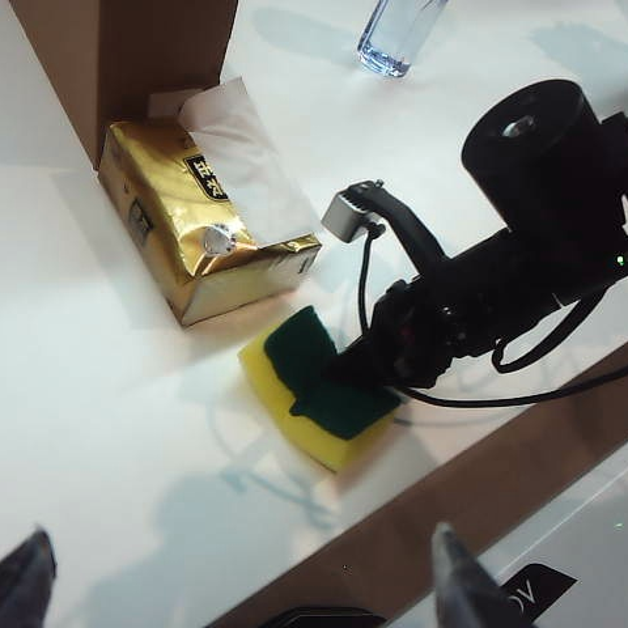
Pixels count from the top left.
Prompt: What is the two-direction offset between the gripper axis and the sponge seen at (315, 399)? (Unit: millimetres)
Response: 17 right; 152 down

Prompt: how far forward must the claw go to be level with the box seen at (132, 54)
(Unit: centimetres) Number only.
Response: 34

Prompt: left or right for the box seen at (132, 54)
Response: left

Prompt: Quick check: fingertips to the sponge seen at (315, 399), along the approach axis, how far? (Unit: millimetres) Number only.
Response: 241

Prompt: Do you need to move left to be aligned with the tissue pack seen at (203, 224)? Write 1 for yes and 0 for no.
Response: 1

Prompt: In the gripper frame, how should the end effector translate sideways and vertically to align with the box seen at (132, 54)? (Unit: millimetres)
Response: 98 left; 42 up

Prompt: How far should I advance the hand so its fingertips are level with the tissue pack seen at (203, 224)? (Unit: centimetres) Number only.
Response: 29

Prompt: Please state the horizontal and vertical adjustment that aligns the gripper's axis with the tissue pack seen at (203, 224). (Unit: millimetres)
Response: 54 left; 51 down

